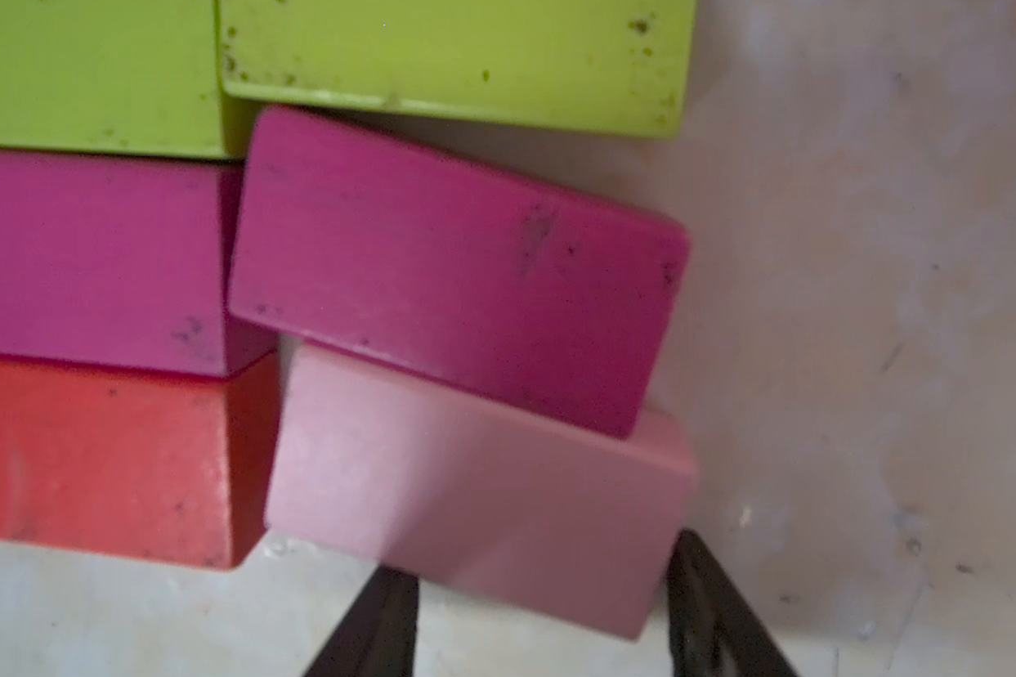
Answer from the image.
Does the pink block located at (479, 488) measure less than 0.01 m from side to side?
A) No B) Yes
A
